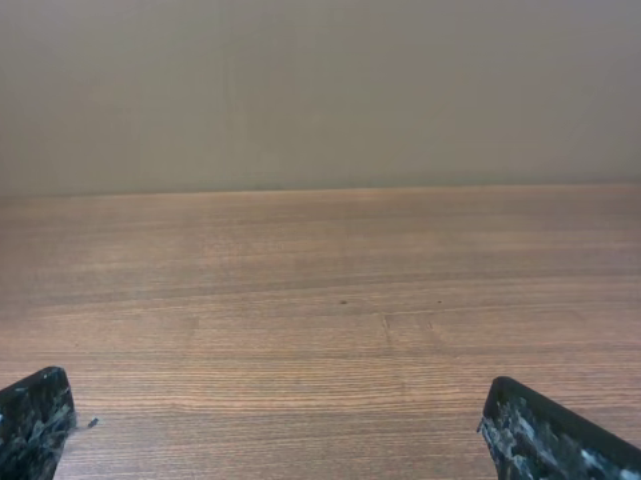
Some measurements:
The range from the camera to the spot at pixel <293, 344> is 35.4cm.
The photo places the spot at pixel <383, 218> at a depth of 55.5cm.
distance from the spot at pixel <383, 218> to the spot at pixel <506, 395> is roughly 46.9cm
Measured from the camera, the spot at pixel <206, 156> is 60.6cm away.
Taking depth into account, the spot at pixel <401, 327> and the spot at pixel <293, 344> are 9.4cm apart.
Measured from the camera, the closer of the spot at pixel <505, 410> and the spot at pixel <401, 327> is the spot at pixel <505, 410>.
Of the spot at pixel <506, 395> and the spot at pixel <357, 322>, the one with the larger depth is the spot at pixel <357, 322>.
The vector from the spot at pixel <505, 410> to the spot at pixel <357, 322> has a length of 29.1cm.
